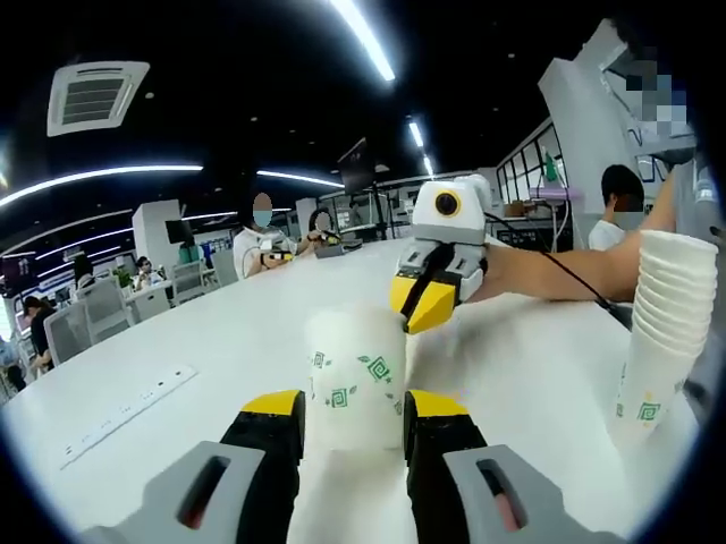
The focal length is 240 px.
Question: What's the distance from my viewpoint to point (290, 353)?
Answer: Approximately 11.8 in.

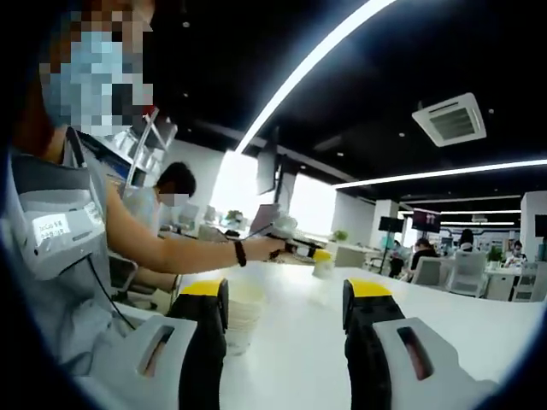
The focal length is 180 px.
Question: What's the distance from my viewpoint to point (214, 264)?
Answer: Approximately 17.7 in.

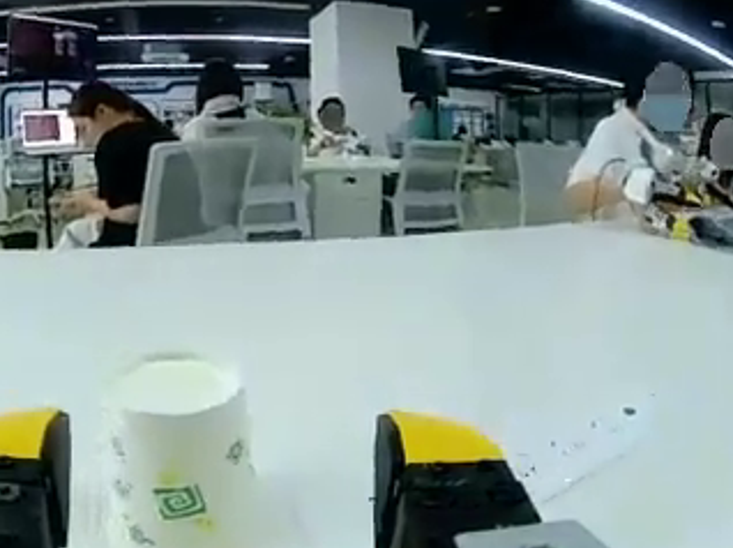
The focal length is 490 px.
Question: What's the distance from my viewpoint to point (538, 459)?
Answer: Approximately 10.4 in.

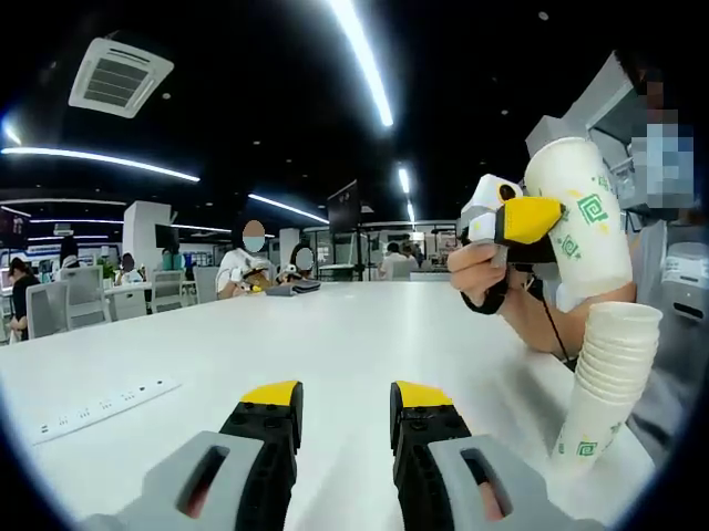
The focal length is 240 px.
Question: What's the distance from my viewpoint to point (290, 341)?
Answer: Approximately 19.3 in.

